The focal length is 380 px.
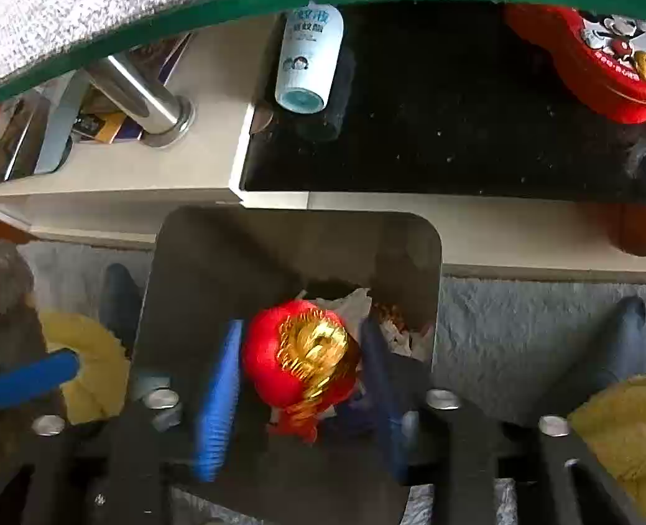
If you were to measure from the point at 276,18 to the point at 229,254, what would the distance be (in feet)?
0.754

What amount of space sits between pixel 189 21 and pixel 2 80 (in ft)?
0.375

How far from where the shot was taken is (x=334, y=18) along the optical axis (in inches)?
9.77

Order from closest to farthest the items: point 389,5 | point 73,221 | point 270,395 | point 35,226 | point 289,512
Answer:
1. point 270,395
2. point 289,512
3. point 389,5
4. point 73,221
5. point 35,226

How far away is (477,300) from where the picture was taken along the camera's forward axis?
15.99 inches

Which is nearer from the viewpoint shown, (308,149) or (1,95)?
(1,95)

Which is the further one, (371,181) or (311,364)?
(371,181)

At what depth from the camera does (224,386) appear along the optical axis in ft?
0.297

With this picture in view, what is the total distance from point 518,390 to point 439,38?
36.1 centimetres

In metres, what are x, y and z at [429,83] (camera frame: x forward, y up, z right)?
(0.252, 0.129, 0.081)

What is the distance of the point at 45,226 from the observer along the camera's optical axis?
1.834 feet

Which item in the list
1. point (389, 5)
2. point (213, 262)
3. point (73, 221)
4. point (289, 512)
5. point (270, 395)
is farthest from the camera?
point (73, 221)

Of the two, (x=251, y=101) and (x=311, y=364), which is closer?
(x=311, y=364)

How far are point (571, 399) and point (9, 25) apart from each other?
1.922 feet

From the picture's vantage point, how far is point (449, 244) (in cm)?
37.5

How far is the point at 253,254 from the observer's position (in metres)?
0.238

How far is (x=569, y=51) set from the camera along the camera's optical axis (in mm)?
195

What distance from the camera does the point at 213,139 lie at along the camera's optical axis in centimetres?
27.8

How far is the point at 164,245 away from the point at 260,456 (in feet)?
0.518

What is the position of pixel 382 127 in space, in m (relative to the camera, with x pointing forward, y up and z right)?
(0.253, 0.093, 0.042)

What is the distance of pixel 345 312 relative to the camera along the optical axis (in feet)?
0.705

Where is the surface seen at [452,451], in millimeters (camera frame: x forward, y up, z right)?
(65, -37, 26)

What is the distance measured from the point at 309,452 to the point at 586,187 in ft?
0.785
